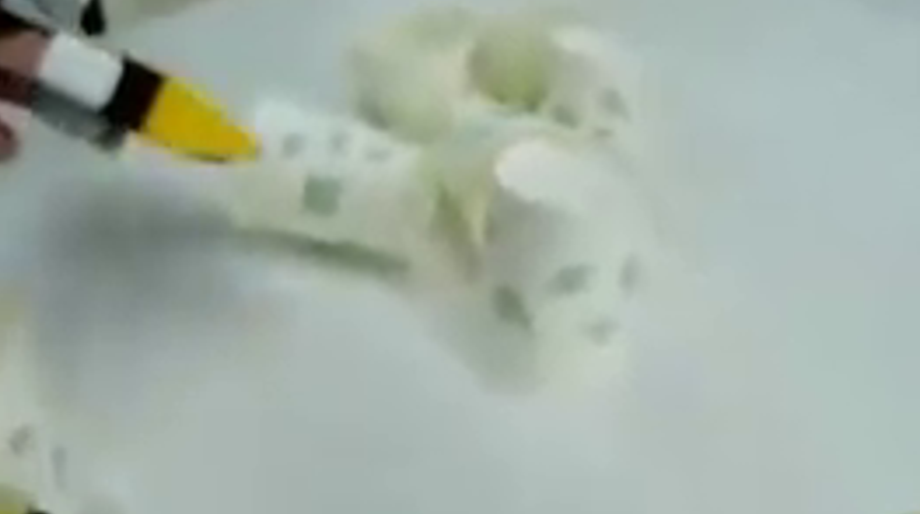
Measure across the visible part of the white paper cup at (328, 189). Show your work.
True size ≈ 5.8 cm
Edge pixels: (315, 243), (345, 121)
Apparent size = √((345 - 315)² + (243 - 121)²) = 126 px
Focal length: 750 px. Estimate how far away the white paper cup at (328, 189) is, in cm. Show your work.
Depth = focal length · true size / apparent size = 750 · 5.8 / 126 = 34.5 cm
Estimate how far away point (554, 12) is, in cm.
41.0
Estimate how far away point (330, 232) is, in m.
0.34
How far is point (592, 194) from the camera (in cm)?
25.4
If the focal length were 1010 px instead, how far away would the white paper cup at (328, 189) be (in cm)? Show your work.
Depth = focal length · true size / apparent size = 1010 · 5.8 / 126 = 46.5 cm
